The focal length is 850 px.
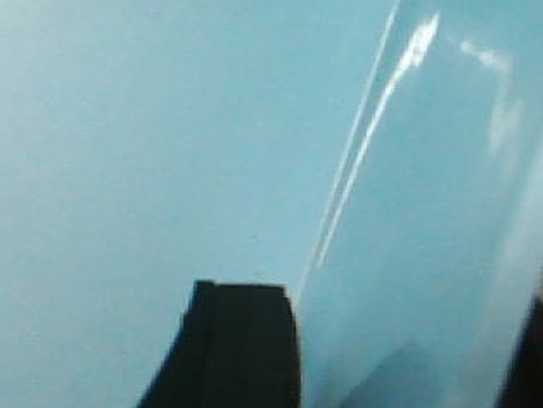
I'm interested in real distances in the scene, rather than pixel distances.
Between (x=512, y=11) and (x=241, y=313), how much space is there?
0.169ft

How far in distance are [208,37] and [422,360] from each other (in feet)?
0.312

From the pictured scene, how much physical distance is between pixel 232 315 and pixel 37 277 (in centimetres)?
9.4

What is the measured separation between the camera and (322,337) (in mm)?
147

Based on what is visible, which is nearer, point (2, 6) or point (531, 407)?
point (531, 407)

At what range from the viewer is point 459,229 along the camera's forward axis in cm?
10.0

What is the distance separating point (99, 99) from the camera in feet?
0.596

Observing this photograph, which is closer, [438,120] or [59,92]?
[438,120]

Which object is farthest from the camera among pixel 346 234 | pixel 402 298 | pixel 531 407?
pixel 346 234

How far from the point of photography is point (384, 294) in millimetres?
121

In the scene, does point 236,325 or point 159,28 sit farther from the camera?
point 159,28

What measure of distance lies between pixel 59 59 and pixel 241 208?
0.161 ft

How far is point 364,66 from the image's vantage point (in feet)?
0.548

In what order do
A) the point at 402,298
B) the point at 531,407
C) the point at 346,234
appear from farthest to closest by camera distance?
the point at 346,234
the point at 402,298
the point at 531,407

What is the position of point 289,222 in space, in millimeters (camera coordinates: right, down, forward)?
(4, 4, 174)

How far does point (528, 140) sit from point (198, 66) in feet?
0.313

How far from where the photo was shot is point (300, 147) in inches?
6.68

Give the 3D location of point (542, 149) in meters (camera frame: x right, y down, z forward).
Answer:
(0.028, -0.005, 0.085)

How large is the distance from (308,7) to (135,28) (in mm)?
38

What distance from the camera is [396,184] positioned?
135 mm

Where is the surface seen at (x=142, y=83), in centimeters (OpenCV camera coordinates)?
(-2.7, -2.5, 17.9)

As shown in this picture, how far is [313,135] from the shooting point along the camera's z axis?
0.554ft

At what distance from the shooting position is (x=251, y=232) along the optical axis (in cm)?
17.6
